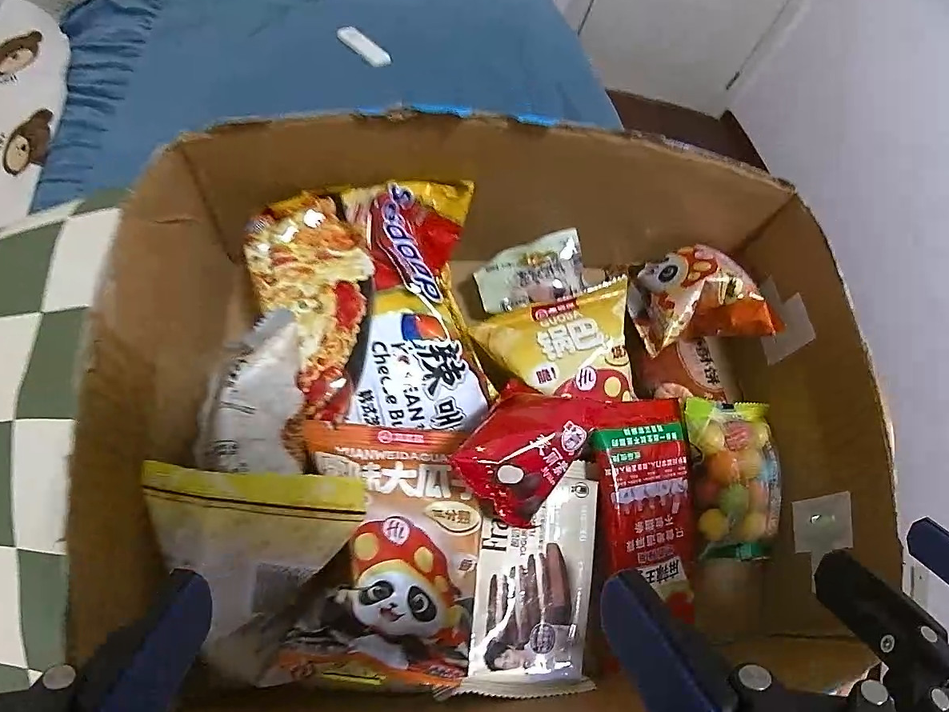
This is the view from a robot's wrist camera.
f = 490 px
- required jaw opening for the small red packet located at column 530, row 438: 3.8 cm
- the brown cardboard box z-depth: 21.0 cm
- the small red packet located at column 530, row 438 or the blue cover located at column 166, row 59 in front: the small red packet
